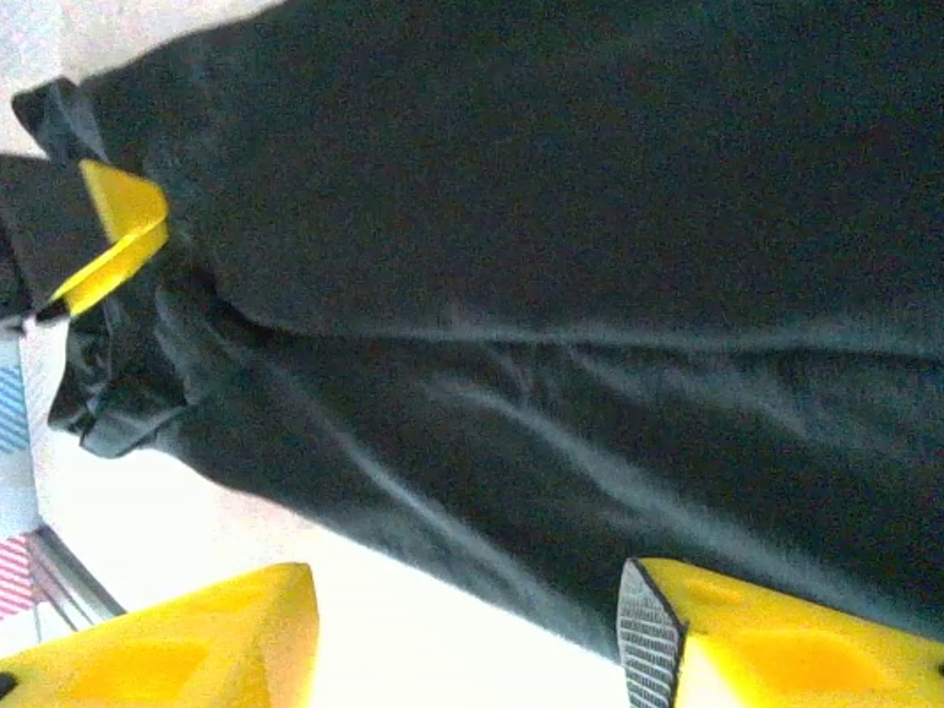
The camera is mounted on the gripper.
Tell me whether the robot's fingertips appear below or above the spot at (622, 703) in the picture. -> Above
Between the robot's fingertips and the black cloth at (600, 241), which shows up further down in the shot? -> The robot's fingertips
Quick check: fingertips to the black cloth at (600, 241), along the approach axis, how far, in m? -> About 0.118 m
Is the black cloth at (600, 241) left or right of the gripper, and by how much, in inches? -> 1.5 in to the right
